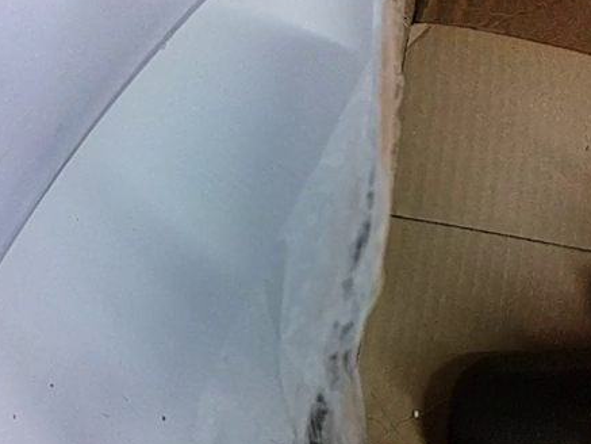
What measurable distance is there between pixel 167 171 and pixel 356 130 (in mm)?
139

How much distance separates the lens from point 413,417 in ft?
0.638

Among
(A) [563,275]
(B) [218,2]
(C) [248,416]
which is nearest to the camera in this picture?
(A) [563,275]

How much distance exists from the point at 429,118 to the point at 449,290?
0.092 meters

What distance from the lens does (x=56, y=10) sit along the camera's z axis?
0.287m

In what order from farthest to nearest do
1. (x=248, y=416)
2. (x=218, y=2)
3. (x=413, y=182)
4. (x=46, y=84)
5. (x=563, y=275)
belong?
(x=218, y=2) > (x=46, y=84) > (x=248, y=416) > (x=413, y=182) > (x=563, y=275)

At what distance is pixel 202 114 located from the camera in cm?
33.2

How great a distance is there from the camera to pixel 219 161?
0.316 meters

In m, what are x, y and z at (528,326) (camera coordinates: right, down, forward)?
(0.105, 0.047, 0.186)

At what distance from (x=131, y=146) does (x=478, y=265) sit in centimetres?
26.6

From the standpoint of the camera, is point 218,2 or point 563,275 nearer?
point 563,275

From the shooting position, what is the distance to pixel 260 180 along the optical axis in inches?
11.94

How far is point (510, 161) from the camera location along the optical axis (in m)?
0.212

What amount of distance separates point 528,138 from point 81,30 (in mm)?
323

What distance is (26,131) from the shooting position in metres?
0.327

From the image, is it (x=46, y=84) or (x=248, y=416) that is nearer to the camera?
(x=248, y=416)

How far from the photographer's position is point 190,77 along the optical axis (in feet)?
1.136

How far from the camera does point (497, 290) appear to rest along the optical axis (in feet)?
0.647

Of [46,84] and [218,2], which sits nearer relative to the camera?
[46,84]

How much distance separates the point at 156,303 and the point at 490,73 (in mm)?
252

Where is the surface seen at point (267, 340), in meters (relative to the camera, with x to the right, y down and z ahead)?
(-0.017, 0.071, 0.270)

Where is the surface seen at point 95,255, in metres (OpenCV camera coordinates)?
(-0.150, 0.024, 0.323)

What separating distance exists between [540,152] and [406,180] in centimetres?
7.1
